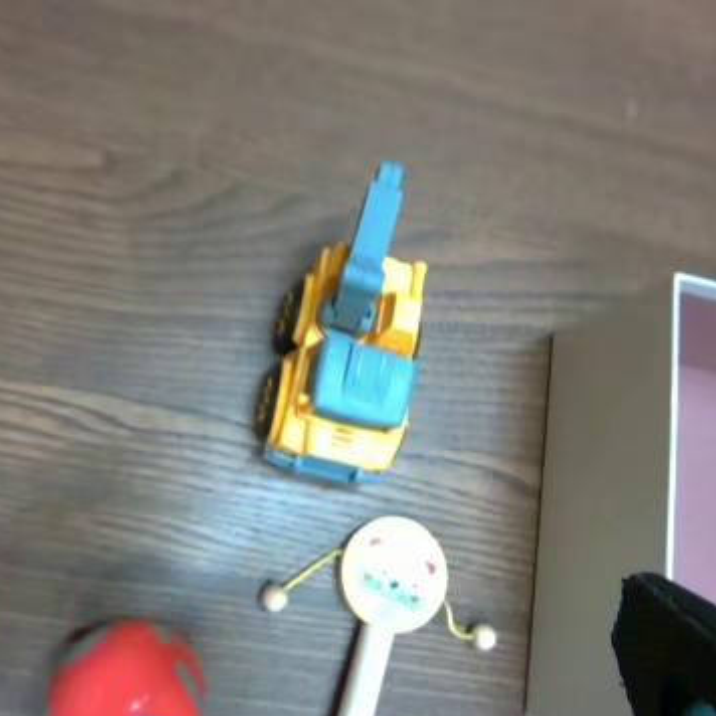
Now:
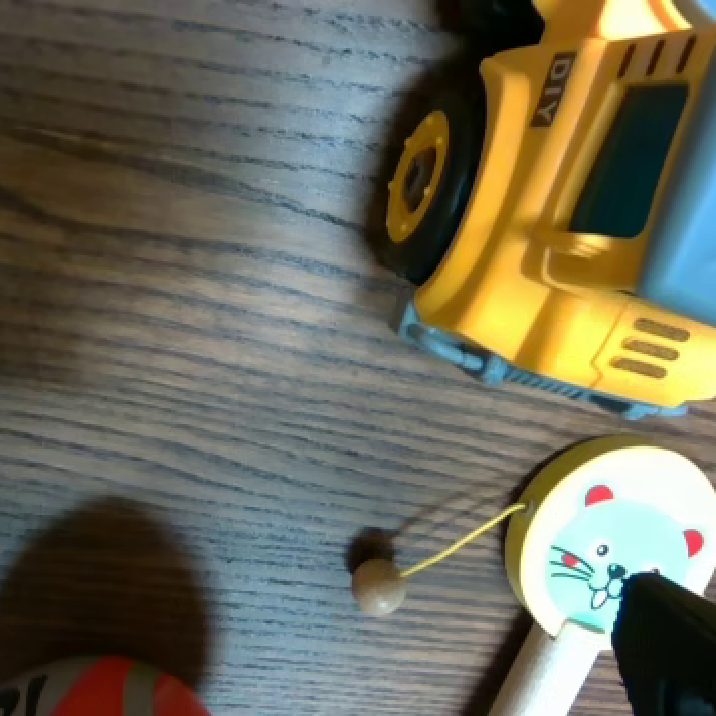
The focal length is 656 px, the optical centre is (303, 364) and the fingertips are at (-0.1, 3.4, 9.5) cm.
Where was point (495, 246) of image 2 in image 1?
[285, 410]
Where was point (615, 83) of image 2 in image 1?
[308, 356]
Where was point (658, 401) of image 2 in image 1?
[359, 464]
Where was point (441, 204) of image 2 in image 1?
[270, 403]
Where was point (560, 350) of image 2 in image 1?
[313, 442]
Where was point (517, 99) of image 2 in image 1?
[288, 367]
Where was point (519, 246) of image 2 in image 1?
[291, 407]
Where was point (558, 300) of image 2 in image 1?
[308, 425]
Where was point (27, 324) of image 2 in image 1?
[113, 470]
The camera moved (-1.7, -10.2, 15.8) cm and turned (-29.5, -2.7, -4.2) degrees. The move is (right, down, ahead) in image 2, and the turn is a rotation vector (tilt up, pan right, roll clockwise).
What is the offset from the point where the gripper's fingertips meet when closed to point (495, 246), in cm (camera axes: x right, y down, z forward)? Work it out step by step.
Match in image 1: (285, 410)
Lens distortion: small
Corrected for the turn = (285, 410) rotated by (29.5, 2.7, 4.2) degrees = (326, 51)
Parallax in y = 51 - 246 = -195 px
Pixels from centre = 51 - 364 = -313 px
Depth = (focal length * move down - pixels from centre * move ahead) / parallax = (656 * (-10.2) - (-313) * 15.8) / (-195) = (-6691.2 - (-4945.4)) / (-195) = -1745.8 / (-195) = 9.0 cm
Right of the camera = (x - centre x) * depth / focal length = (495 - 303) * 9.0 / 656 = 2.6 cm
Down from the camera = (y - centre y) * depth / focal length = (246 - 364) * 9.0 / 656 = -1.6 cm
From the fingertips = (right, down, depth) - fingertips = (2.6, -1.6, 9.0) - (-0.1, 3.4, 9.5) = (2.7, -5.0, -0.5) cm
Between the fingers? no
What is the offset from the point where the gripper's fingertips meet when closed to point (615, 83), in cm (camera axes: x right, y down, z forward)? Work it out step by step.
Match in image 1: (308, 356)
Lens distortion: small
Corrected for the turn = (308, 356) rotated by (29.5, 2.7, 4.2) degrees = (358, -16)
Parallax in x = 358 - 615 = -257 px
Pixels from centre = 358 - 303 = 55 px
Depth = (focal length * move right - pixels from centre * move ahead) / parallax = (656 * (-1.7) - 55 * 15.8) / (-257) = (-1115.2 - 869) / (-257) = -1984.2 / (-257) = 7.7 cm
Right of the camera = (x - centre x) * depth / focal length = (615 - 303) * 7.7 / 656 = 3.7 cm
Down from the camera = (y - centre y) * depth / focal length = (83 - 364) * 7.7 / 656 = -3.3 cm
From the fingertips = (right, down, depth) - fingertips = (3.7, -3.3, 7.7) - (-0.1, 3.4, 9.5) = (3.8, -6.7, -1.8) cm
Between the fingers? no
